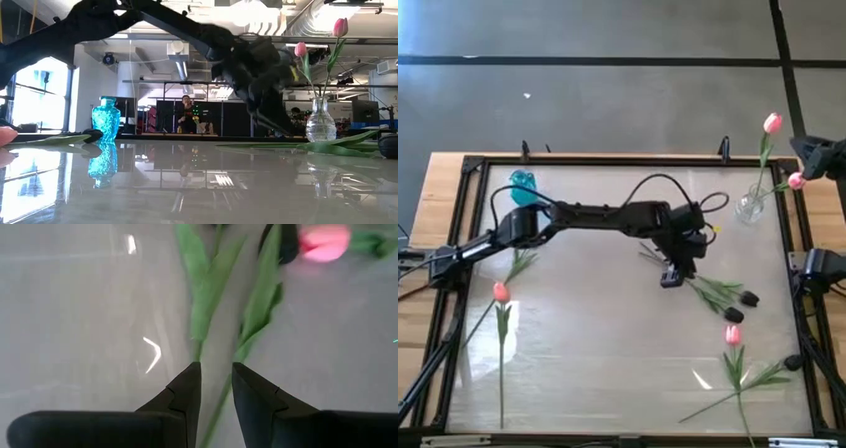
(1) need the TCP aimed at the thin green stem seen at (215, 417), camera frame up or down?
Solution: Down, as the camera sees it.
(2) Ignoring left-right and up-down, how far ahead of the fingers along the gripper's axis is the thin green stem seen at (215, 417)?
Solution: About 0.008 m along the axis.
